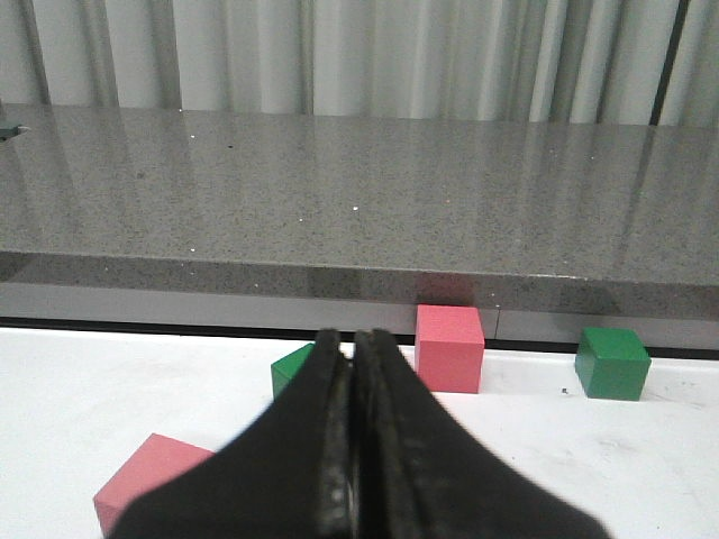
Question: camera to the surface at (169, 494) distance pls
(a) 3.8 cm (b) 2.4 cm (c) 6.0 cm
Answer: (c)

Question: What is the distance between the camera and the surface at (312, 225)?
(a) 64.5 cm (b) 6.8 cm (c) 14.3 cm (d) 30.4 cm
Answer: (a)

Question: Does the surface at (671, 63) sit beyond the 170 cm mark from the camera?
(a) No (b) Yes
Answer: (a)

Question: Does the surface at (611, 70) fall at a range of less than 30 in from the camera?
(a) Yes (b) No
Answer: (b)

